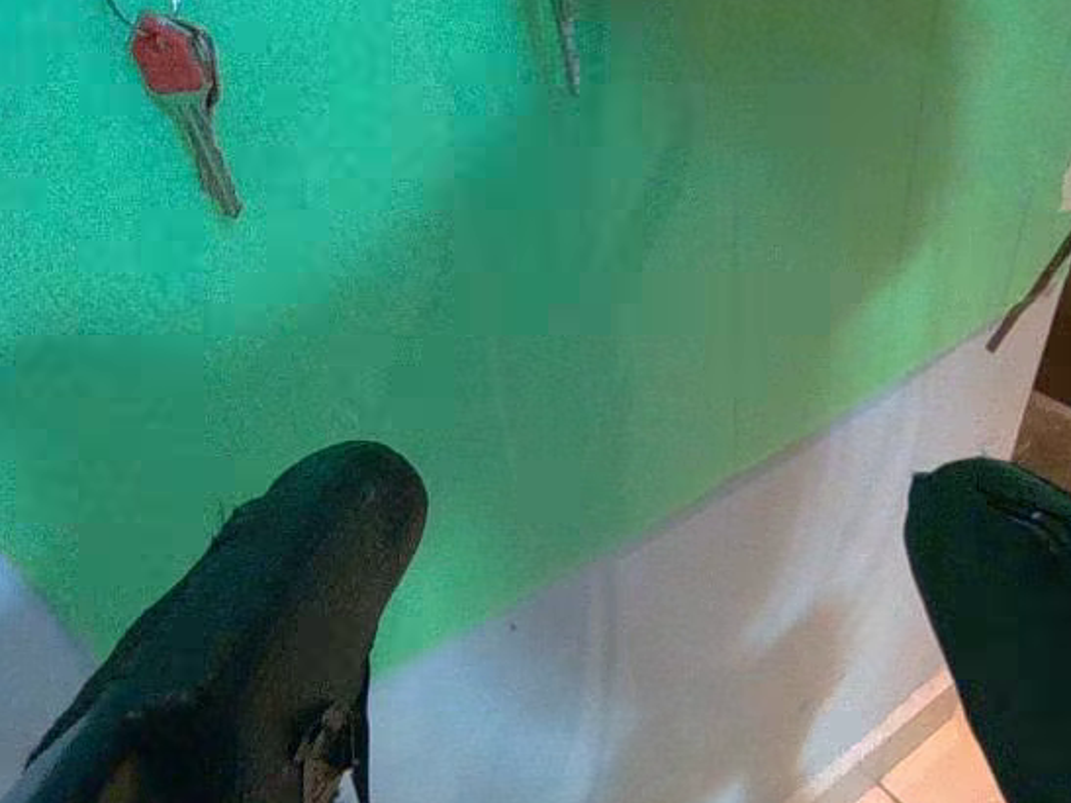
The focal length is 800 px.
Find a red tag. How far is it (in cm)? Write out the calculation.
Location: (163, 51)
Endpoints: (139, 66), (193, 43)
Span in the image = √((193 − 139)² + (66 − 43)²) = 59 px
Physical span ≈ 1.5 cm
Distance from the camera = focal length × physical span ÷ span in the image = 800 × 1.5 ÷ 59 = 20.3 cm
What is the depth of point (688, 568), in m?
0.475
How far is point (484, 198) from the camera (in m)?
0.277
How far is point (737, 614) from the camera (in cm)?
54.3
